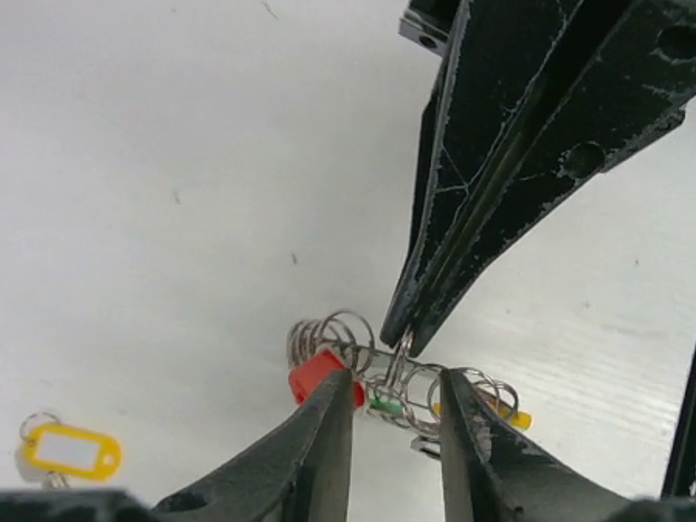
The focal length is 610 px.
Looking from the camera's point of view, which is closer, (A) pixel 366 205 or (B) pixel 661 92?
(B) pixel 661 92

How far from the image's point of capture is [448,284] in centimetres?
15.7

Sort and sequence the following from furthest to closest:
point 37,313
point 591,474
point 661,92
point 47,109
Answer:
point 47,109
point 37,313
point 591,474
point 661,92

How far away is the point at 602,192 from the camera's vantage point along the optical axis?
349 mm

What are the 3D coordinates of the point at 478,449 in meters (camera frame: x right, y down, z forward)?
(0.020, 0.029, 0.090)

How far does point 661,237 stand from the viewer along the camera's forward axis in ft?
1.11

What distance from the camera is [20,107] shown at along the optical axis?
1.245 ft

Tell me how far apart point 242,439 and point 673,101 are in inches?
10.39

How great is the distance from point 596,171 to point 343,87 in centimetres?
27.0

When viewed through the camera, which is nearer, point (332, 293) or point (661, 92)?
point (661, 92)

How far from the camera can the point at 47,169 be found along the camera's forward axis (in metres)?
0.37

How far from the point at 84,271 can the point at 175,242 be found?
2.03 inches

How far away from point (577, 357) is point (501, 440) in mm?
249

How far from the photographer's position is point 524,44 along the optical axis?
114 millimetres

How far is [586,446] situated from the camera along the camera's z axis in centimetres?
30.4

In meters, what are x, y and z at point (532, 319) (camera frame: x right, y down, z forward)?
(0.102, 0.033, 0.326)

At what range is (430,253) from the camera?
0.503 ft

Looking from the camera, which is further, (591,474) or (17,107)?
(17,107)

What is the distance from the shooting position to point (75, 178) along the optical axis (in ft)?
1.19

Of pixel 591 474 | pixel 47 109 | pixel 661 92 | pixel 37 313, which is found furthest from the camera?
pixel 47 109

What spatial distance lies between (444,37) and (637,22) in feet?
0.27

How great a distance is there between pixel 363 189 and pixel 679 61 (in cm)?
25.7

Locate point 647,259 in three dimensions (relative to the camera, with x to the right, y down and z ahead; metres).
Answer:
(0.173, -0.001, 0.335)
